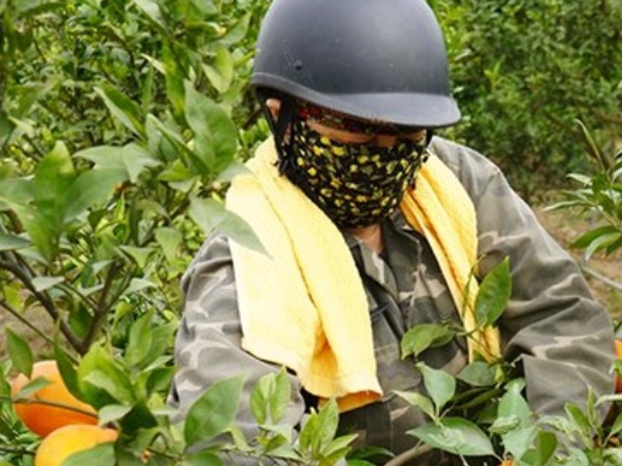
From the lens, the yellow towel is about 2.2m away.
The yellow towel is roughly 0.3m across.
